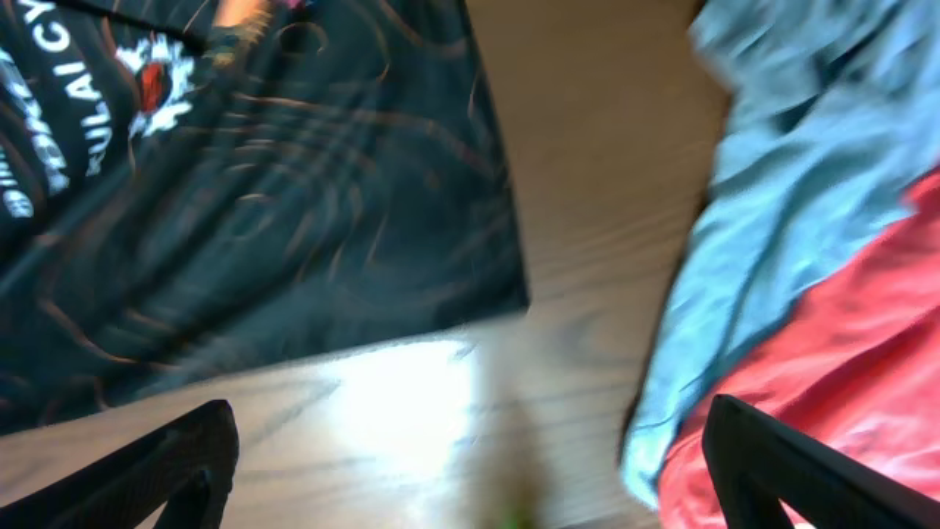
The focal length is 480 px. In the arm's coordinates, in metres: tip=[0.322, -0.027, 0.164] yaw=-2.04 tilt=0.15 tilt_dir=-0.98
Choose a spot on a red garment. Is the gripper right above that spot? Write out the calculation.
Red garment: at (840, 375)
Spot straight below the gripper: (443, 232)
Gap right in the image ~ 0.244 m
Gap up in the image ~ -0.090 m
Image right, in the arm's axes = (cos(yaw), sin(yaw)) = (cos(-2.04), sin(-2.04)) = (-0.452, -0.892)
Image up, in the arm's axes = (-sin(yaw), cos(yaw)) = (0.892, -0.452)
Move = gap right * image right + gap up * image up = 0.244 * (-0.452, -0.892) + (-0.090) * (0.892, -0.452) = (-0.191, -0.177) m
New position = tip + move = (0.322, -0.027) + (-0.191, -0.177) = (0.131, -0.204) m
Length of the move = sqrt((-0.191)**2 + (-0.177)**2) = 0.260 m
Lined up (within 0.02 m)? 0.260 >= 0.02, so no
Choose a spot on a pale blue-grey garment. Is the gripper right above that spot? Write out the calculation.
Pale blue-grey garment: at (827, 63)
Spot straight below the gripper: (443, 232)
Gap right in the image ~ 0.182 m
Gap up in the image ~ 0.087 m
Image right, in the arm's axes = (cos(yaw), sin(yaw)) = (cos(-2.04), sin(-2.04)) = (-0.452, -0.892)
Image up, in the arm's axes = (-sin(yaw), cos(yaw)) = (0.892, -0.452)
Move = gap right * image right + gap up * image up = 0.182 * (-0.452, -0.892) + 0.087 * (0.892, -0.452) = (-0.005, -0.202) m
New position = tip + move = (0.322, -0.027) + (-0.005, -0.202) = (0.317, -0.229) m
Length of the move = sqrt((-0.005)**2 + (-0.202)**2) = 0.202 m
Lined up (within 0.02 m)? 0.202 >= 0.02, so no
